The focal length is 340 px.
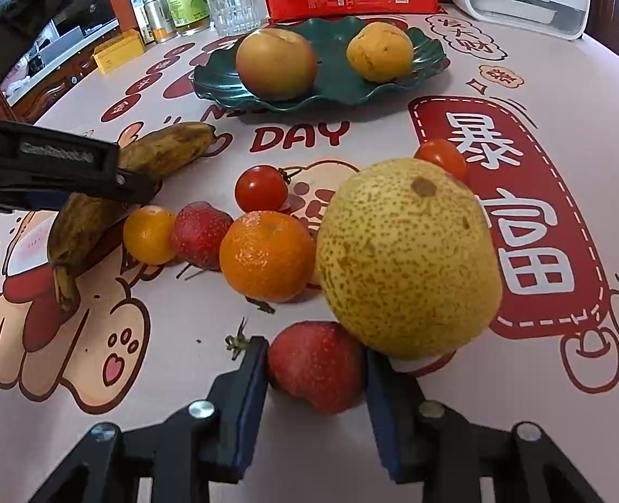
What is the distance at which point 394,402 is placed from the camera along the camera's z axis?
0.263 ft

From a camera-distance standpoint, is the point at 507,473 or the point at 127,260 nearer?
the point at 507,473

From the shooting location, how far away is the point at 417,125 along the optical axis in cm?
21.7

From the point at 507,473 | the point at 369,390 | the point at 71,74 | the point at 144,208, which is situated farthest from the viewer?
the point at 71,74

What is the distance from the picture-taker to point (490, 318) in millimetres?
83

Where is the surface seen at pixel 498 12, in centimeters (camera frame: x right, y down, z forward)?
(31.3, -40.4, 38.5)

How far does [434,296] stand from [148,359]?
0.13 m

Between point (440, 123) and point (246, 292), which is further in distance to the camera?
point (440, 123)

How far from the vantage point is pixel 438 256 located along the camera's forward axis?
0.07m

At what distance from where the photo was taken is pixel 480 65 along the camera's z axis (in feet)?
0.93

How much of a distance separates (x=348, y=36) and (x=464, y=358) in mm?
357

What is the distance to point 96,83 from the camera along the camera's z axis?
466 mm

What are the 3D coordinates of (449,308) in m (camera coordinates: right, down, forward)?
(0.034, 0.014, 0.076)

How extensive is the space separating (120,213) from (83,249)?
3.8 cm

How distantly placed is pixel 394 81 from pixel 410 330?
22.9cm

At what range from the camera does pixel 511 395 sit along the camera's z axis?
106 millimetres

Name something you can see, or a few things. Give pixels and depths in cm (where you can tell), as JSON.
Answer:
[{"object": "pear", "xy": [406, 260], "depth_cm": 7.6}, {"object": "tabletop", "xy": [614, 113]}, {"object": "red fruit", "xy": [316, 364], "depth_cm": 9.8}]

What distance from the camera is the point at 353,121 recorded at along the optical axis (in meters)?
0.23
